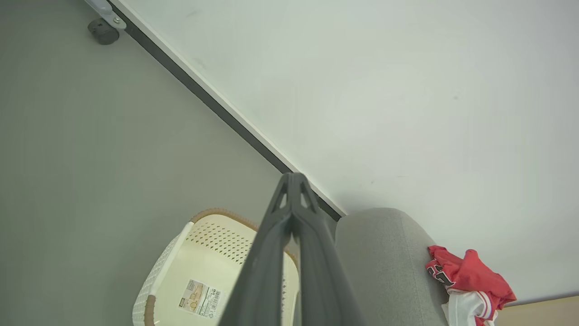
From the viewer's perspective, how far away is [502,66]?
50.6 cm

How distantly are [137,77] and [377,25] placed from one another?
0.61 metres

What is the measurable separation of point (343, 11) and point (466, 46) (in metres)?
0.30

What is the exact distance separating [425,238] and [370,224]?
170 millimetres

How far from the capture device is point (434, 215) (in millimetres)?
851

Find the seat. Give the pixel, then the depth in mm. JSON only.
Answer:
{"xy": [384, 253], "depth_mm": 594}

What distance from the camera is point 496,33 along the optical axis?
18.38 inches

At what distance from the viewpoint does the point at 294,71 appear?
59.3 cm

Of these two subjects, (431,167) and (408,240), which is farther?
(431,167)

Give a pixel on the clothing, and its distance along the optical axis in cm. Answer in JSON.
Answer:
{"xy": [466, 276], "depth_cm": 47.4}

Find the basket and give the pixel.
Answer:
[172, 272]

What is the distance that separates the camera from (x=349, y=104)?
24.74 inches

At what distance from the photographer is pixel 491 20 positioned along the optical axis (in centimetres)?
45.5

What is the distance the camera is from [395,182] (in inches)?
30.59

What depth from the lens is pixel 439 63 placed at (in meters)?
0.53

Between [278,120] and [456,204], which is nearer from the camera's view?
[278,120]

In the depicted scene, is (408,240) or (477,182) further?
(477,182)

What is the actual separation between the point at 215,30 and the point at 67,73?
344 mm

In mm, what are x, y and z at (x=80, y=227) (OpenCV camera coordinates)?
(-367, 96, 362)

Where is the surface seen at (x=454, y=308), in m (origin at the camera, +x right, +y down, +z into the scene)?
(0.361, 0.301, 0.463)

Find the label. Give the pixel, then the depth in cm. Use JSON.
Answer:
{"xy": [198, 294], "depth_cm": 47.2}
